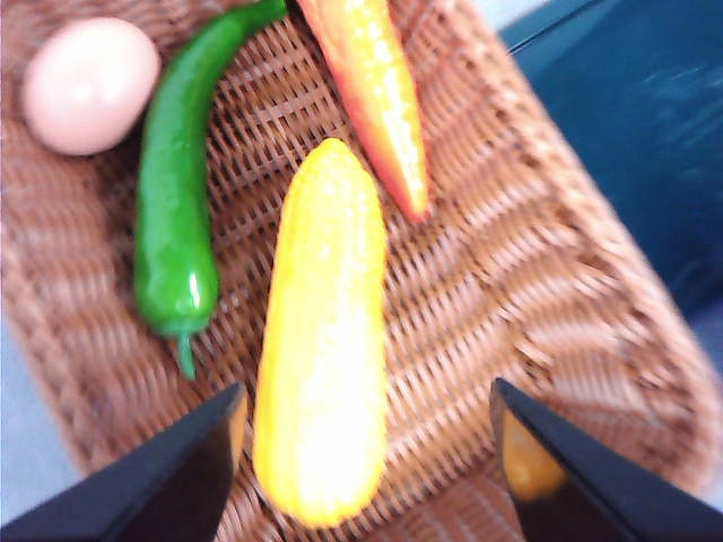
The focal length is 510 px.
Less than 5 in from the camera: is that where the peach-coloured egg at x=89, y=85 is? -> nope
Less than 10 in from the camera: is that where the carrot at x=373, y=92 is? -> yep
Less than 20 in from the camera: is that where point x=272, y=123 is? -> yep
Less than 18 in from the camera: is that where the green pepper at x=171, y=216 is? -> yep
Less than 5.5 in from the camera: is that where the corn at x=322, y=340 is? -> nope
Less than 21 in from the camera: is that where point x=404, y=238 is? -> yep
